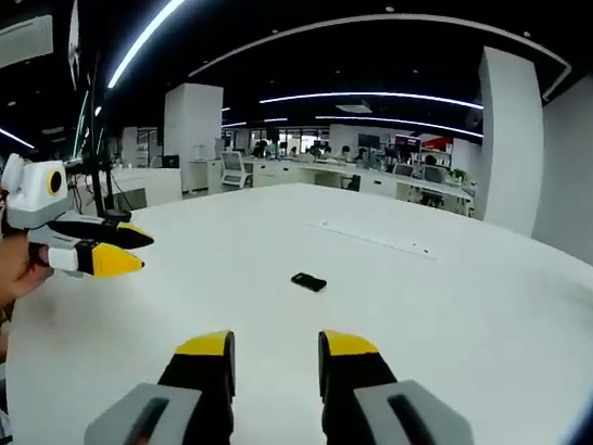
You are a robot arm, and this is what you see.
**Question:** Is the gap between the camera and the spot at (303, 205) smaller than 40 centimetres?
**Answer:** No.

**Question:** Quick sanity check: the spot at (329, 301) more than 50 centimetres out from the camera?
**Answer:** No.

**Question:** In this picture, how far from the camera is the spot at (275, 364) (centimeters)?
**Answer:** 16.3

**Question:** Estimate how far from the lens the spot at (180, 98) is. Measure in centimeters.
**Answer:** 397.0

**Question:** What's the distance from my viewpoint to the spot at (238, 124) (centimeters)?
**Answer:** 545.5

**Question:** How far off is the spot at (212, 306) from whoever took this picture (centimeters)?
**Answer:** 23.0

